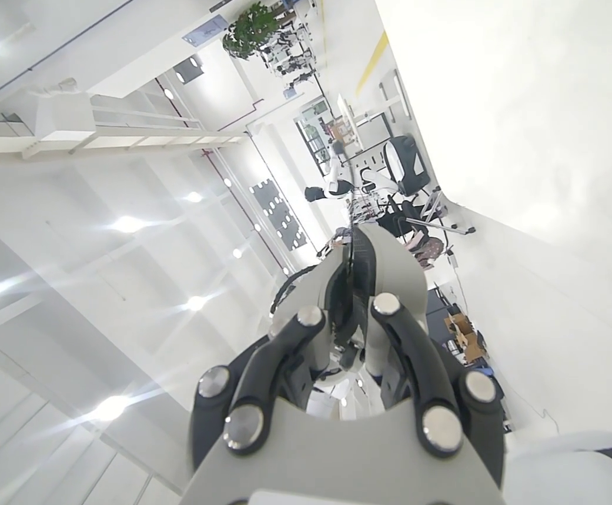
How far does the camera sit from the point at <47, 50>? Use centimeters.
435 cm
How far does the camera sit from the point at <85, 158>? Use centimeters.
544 cm
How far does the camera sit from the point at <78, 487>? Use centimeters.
423 cm
